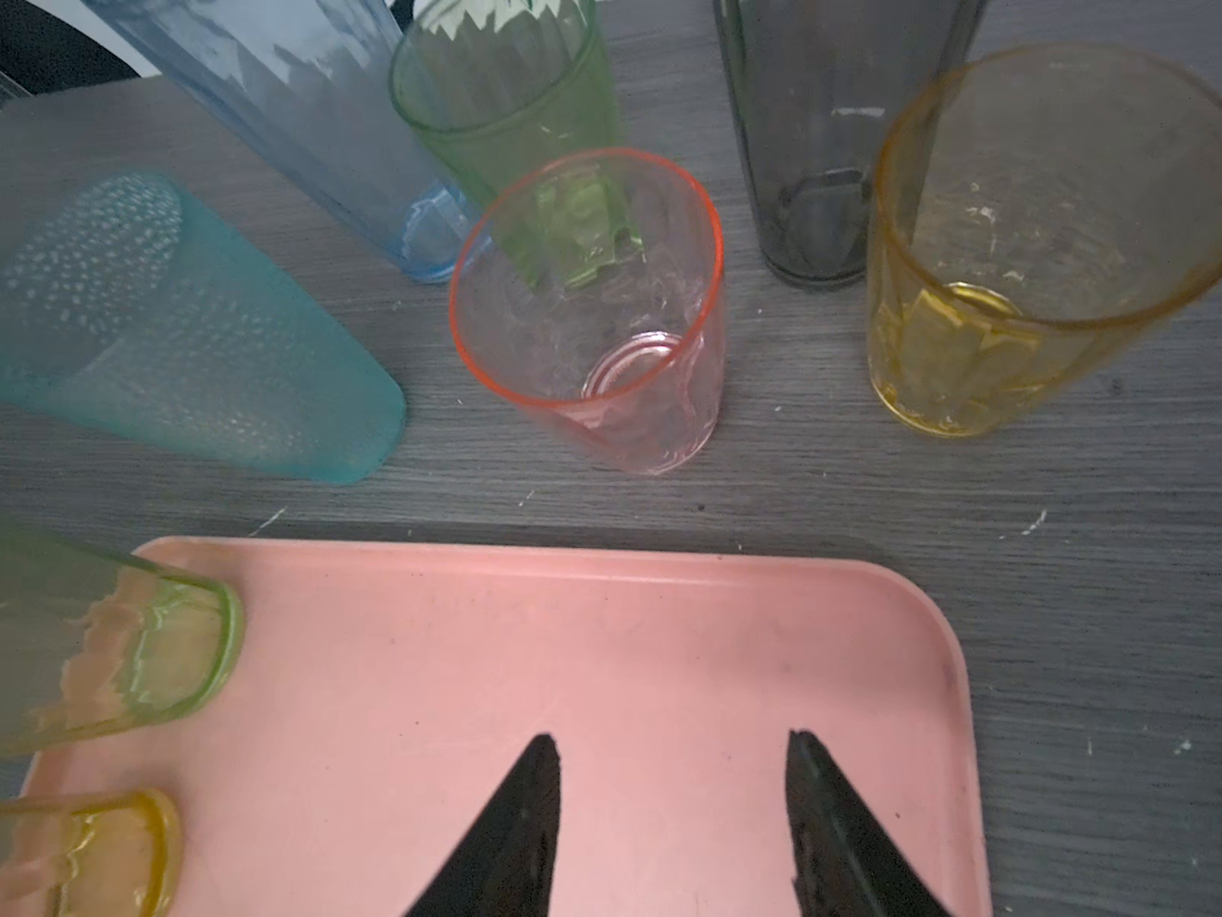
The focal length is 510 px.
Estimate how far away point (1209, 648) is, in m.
0.165
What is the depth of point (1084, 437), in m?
0.191
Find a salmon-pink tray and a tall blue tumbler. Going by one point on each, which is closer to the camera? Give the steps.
Salmon-pink tray: at (418, 654), depth ~ 21.5 cm
Tall blue tumbler: at (143, 329), depth ~ 14.6 cm
Depths: 14.6 < 21.5
Answer: tall blue tumbler
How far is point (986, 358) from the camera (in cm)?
13.6
